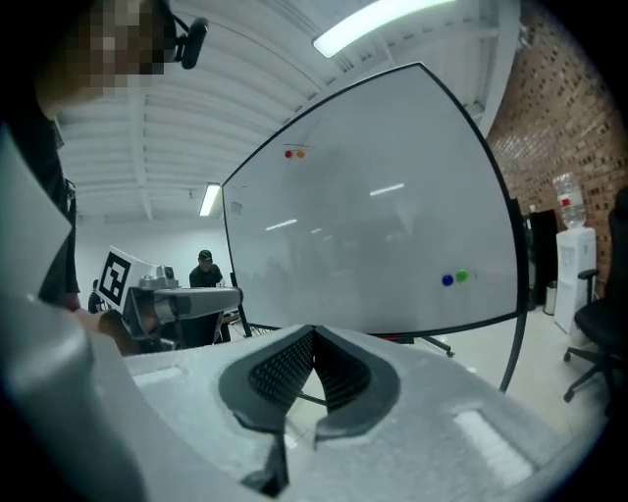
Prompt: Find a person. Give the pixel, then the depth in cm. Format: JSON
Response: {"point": [204, 270], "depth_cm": 173}

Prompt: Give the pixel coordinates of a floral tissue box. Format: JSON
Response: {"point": null}

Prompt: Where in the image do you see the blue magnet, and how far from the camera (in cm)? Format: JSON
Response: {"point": [447, 281], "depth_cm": 31}

